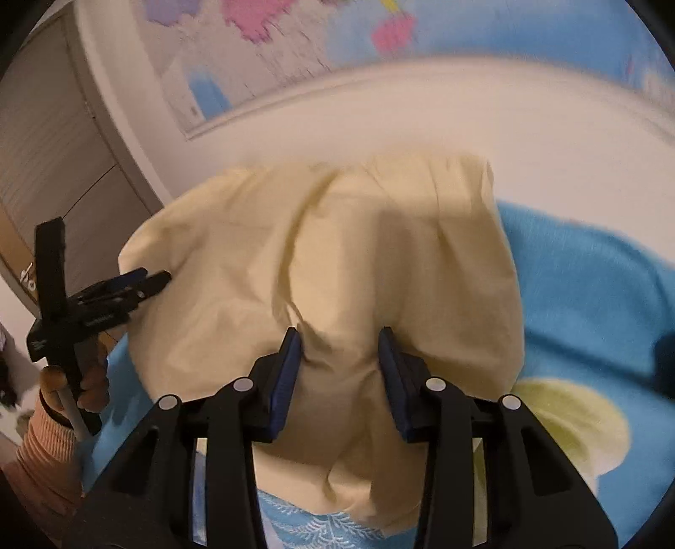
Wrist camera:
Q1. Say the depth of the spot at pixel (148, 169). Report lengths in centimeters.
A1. 78.9 cm

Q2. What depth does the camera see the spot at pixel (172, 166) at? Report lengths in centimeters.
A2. 58.6 cm

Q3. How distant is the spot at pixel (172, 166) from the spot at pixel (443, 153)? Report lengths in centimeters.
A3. 74.1 cm

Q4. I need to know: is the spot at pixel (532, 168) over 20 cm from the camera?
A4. no

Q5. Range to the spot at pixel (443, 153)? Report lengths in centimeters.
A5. 14.9 cm

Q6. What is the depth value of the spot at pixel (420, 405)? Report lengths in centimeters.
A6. 7.2 cm

